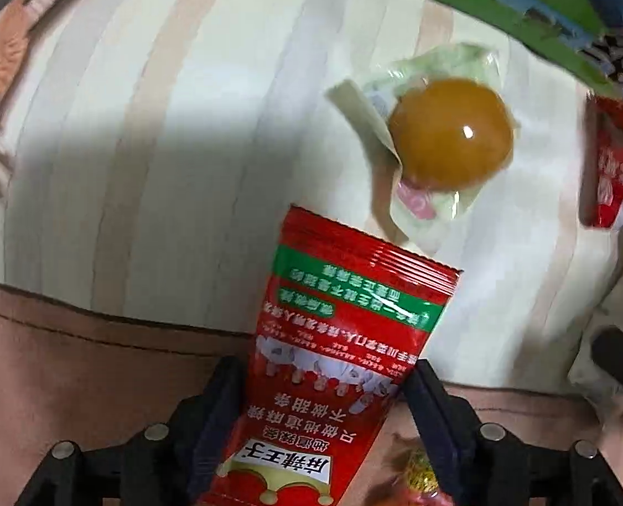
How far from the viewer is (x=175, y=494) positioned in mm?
59

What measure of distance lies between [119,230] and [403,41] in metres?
0.126

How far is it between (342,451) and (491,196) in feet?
0.364

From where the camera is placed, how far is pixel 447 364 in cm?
12.5

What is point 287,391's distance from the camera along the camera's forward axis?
10.1 cm

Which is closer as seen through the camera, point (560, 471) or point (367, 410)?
point (560, 471)

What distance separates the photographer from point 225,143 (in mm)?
108

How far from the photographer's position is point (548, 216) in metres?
0.119

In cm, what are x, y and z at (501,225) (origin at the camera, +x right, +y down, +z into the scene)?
(7.3, -1.2, 11.8)

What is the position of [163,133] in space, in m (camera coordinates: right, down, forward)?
(-0.051, -0.042, 0.106)

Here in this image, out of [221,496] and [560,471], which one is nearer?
[560,471]

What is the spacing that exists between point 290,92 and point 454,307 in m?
0.099

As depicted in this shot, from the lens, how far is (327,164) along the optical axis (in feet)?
0.369

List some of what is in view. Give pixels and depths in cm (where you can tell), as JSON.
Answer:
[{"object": "wrapped orange jelly", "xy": [452, 132]}, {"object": "red spicy-snack packet", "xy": [336, 370], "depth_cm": 10.0}]

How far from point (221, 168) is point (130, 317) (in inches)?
2.49

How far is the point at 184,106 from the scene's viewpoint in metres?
0.106

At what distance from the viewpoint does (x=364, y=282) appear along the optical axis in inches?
3.72

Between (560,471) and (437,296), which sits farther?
(437,296)
